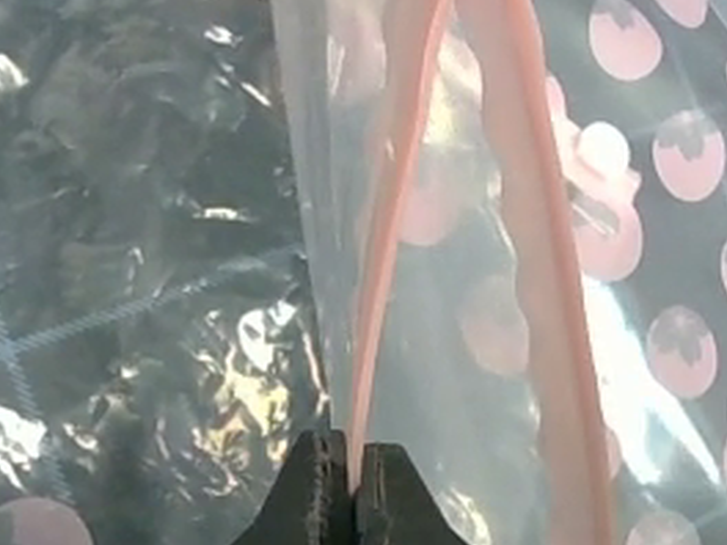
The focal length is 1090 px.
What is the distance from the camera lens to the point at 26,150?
239 mm

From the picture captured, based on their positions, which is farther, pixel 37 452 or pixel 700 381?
pixel 700 381

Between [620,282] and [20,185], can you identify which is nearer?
[20,185]

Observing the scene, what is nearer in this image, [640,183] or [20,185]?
[20,185]

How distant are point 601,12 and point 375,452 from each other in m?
0.219

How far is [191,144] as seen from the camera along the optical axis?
256mm

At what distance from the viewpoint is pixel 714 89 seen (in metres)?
0.332

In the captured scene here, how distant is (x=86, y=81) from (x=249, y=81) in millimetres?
39

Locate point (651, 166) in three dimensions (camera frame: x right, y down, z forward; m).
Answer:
(0.083, -0.030, 0.315)

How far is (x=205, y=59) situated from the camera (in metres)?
0.262

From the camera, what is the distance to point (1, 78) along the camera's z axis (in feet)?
0.789

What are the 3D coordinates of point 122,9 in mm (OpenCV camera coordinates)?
(-56, -61, 256)

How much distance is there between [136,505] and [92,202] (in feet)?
0.222

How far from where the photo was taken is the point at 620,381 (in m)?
0.294

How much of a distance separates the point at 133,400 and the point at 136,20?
89mm

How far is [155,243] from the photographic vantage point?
0.247 meters

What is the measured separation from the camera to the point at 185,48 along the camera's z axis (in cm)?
26.1

